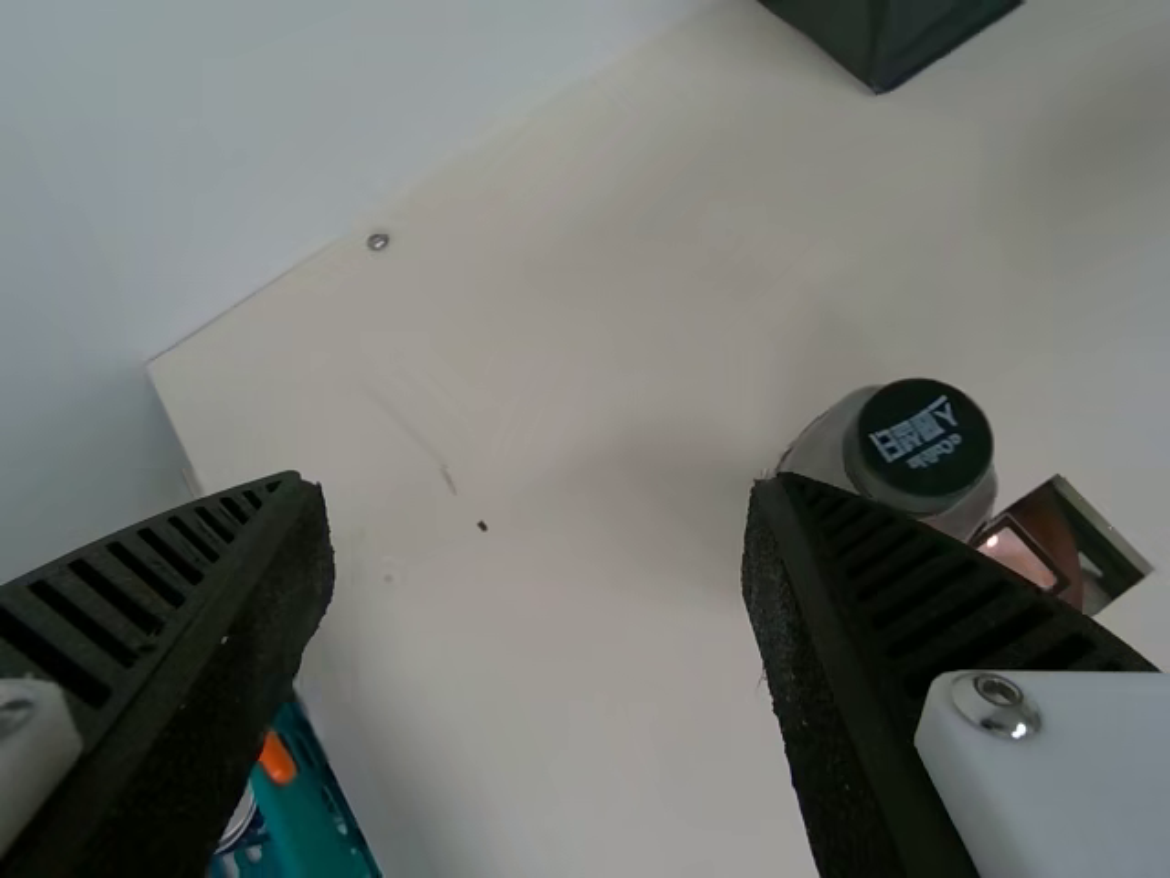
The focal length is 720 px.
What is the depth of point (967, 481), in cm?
20.2
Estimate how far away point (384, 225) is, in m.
0.47
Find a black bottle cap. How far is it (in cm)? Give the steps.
Position in the image: (924, 447)
Edge pixels: (855, 423), (989, 467)
Apparent span = √((989 − 855)² + (467 − 423)²) = 141 px
Real span ≈ 3.9 cm
Distance = focal length × real span / apparent span = 720 × 3.9 / 141 = 19.9 cm
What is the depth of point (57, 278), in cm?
38.2
